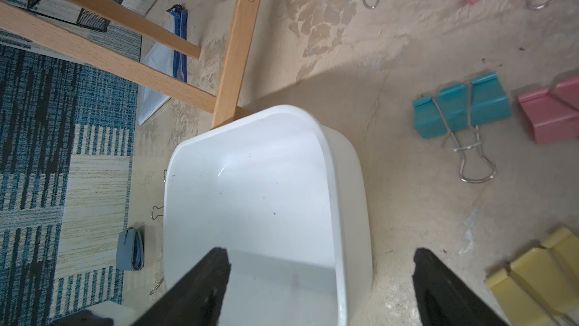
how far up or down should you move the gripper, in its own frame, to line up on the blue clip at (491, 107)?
Up: 4.3 cm
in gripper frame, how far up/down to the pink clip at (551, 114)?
Up: 4.5 cm
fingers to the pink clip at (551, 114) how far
13.4 cm
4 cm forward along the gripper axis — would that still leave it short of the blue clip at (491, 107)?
Yes
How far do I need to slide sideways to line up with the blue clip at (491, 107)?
Right: 9.7 cm
